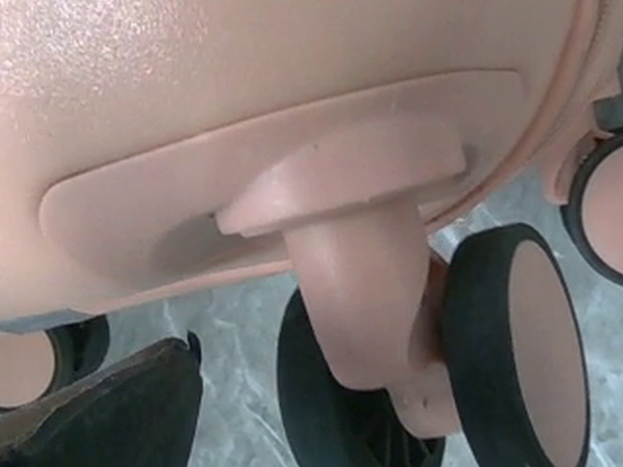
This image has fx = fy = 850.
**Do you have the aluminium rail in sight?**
nope

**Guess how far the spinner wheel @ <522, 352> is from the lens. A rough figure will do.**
15 cm

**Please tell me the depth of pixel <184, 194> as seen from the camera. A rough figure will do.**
14 cm

